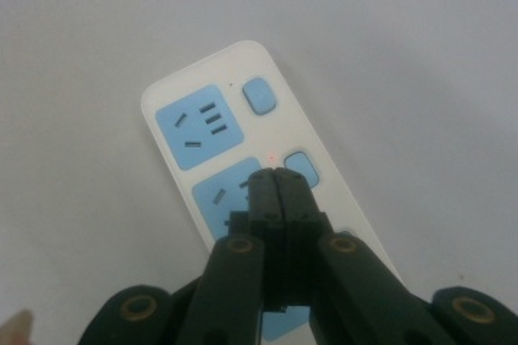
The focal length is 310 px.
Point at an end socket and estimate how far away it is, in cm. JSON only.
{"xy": [199, 126], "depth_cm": 15.3}
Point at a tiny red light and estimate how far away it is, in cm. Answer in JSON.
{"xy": [271, 156], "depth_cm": 14.9}
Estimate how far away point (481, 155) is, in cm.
17.6
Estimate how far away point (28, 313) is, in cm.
16.5
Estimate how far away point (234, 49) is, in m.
0.162
